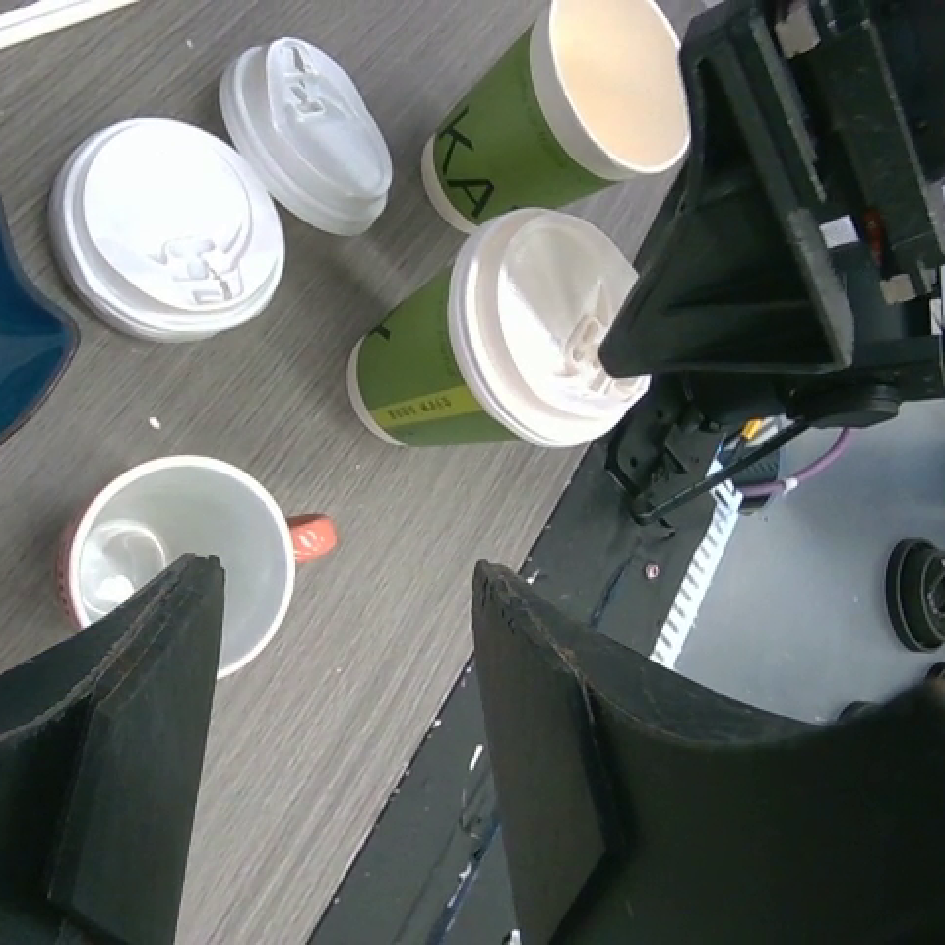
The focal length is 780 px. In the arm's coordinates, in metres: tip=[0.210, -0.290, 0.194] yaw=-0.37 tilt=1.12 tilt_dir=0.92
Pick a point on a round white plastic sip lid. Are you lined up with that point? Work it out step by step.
Round white plastic sip lid: at (166, 225)
Spot straight below the gripper: (121, 588)
Offset right in the picture ≈ 0.001 m
Offset up in the picture ≈ 0.138 m
Picture right, in the arm's axes = (cos(yaw), sin(yaw)) = (cos(-0.37), sin(-0.37)) = (0.932, -0.362)
Picture up, in the arm's axes = (-sin(yaw), cos(yaw)) = (0.362, 0.932)
Move = offset right · picture right + offset up · picture up = 0.001 · (0.932, -0.362) + 0.138 · (0.362, 0.932) = (0.051, 0.128) m
Goal = tip + move = (0.210, -0.290) + (0.051, 0.128) = (0.261, -0.162) m
Length of the move = √(0.051² + 0.128²) = 0.138 m
Lined up (within 0.02 m)? 0.138 ≥ 0.02, so no
